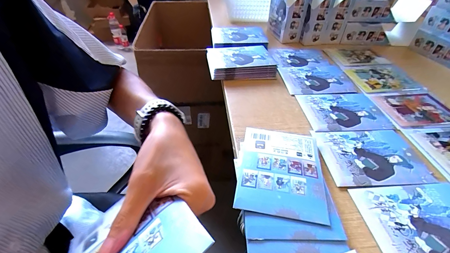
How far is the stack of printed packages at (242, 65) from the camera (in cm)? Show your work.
Opposite edges: (207, 63), (275, 62)
Real size ≈ 15.7 cm
Size in pixels = √((275 - 207)² + (63 - 62)²) = 68 px
Focal length ≈ 230 px
Depth = focal length · real size / size in pixels = 230 · 15.7 / 68 = 53.1 cm
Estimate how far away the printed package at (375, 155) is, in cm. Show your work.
Opposite edges: (311, 131), (438, 181)
Real size ≈ 20.4 cm
Size in pixels = √((438 - 311)² + (181 - 131)²) = 136 px
Depth = focal length · real size / size in pixels = 230 · 20.4 / 136 = 34.5 cm
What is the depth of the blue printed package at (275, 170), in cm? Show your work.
Opposite edges: (236, 169), (324, 181)
Real size ≈ 12.2 cm
Size in pixels = √((324 - 236)² + (181 - 169)²) = 89 px
Depth = focal length · real size / size in pixels = 230 · 12.2 / 89 = 31.5 cm
